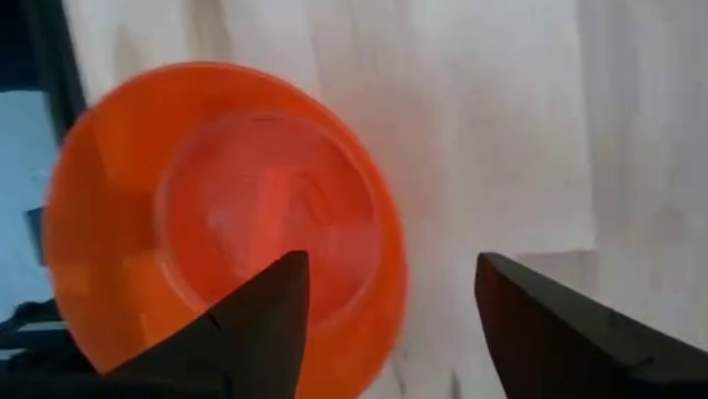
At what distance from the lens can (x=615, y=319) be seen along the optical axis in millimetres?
74

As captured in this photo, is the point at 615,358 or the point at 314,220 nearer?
the point at 615,358

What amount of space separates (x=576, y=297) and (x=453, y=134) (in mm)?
105

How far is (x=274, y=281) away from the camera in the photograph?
0.09 m

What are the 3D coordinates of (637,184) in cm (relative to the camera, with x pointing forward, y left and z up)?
(16.7, -9.8, 0.5)

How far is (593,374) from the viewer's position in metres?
0.07

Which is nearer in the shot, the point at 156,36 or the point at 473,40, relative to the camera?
the point at 473,40

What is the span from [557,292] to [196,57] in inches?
6.75

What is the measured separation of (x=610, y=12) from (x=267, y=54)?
0.12 m

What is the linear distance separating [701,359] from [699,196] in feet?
0.41

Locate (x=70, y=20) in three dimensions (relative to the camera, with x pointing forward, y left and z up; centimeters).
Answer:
(21.2, 12.6, 8.0)

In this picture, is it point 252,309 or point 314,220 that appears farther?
point 314,220

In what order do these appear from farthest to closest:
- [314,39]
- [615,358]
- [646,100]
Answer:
[314,39]
[646,100]
[615,358]

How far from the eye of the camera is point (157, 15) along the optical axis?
199mm

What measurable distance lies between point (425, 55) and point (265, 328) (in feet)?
0.44

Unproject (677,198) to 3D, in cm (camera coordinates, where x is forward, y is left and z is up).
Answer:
(16.4, -11.1, 0.1)

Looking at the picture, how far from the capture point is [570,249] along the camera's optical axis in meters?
0.18

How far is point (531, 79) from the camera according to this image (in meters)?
0.17

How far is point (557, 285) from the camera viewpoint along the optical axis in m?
0.09

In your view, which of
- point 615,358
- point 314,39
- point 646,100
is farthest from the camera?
point 314,39

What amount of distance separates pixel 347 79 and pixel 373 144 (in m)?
0.03

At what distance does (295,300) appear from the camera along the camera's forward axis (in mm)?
86

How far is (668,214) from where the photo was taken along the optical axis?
0.17m
